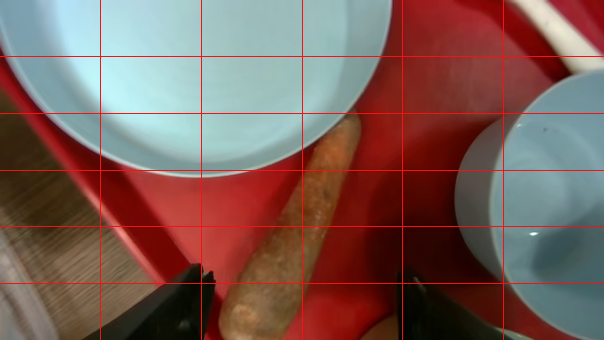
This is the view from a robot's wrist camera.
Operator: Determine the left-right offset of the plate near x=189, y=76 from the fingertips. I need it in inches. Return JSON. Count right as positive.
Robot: {"right_in": -2.3}
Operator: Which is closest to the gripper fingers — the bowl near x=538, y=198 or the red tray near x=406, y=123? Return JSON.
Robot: {"estimate": "red tray"}
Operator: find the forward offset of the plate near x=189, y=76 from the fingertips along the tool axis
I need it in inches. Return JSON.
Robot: {"estimate_in": 3.7}
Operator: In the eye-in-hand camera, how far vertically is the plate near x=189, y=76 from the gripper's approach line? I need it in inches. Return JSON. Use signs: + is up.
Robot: {"up_in": 1.8}
